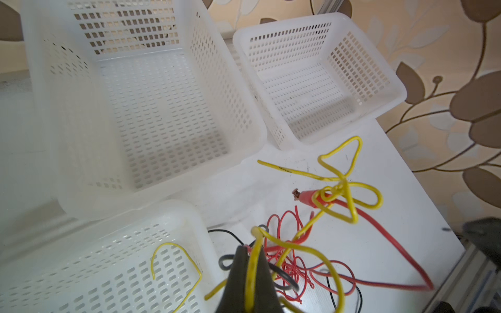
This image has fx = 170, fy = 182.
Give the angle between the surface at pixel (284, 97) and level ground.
1 degree
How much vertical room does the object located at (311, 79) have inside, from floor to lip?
0.10 m
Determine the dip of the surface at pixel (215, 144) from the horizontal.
0 degrees
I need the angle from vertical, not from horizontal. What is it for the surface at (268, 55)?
15 degrees
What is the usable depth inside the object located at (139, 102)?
0.10 m
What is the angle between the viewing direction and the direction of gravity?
25 degrees
